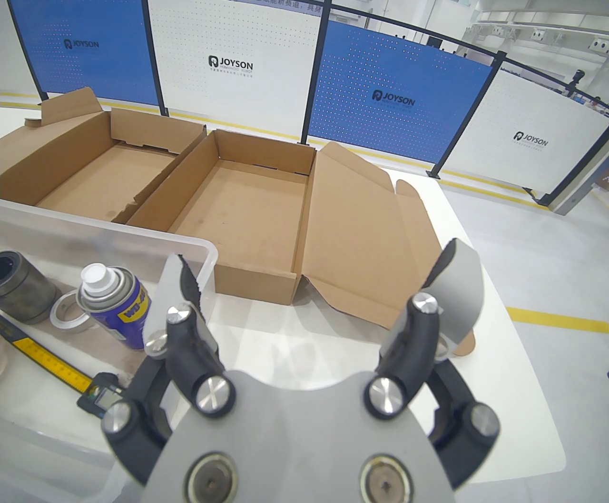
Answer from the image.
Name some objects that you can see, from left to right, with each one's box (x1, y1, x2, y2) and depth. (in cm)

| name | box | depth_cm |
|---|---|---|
| open cardboard box | [0, 88, 206, 223] | 40.3 |
| white tape roll | [49, 290, 95, 333] | 22.8 |
| blue spray can | [77, 263, 151, 350] | 17.0 |
| open cardboard box | [128, 130, 441, 329] | 41.0 |
| white partition panel | [148, 0, 320, 139] | 195.3 |
| blue partition panel | [309, 21, 491, 163] | 198.8 |
| white partition panel | [445, 71, 609, 193] | 202.1 |

